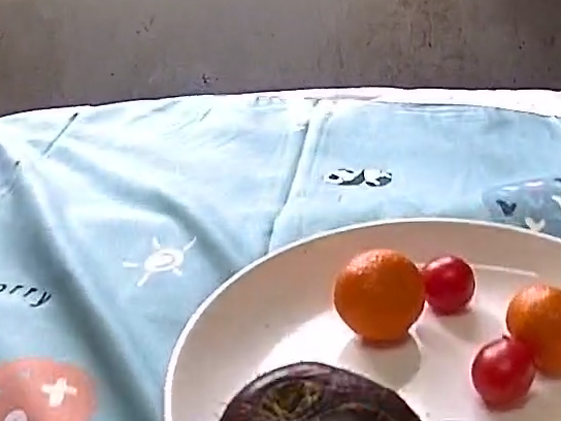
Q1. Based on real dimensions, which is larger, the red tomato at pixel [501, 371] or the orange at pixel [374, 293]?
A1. the orange

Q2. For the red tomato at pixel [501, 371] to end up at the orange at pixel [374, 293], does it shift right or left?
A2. left

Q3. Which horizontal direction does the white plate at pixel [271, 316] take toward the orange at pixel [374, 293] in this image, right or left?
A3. right

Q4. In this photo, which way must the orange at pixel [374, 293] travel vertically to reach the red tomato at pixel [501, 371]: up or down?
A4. down

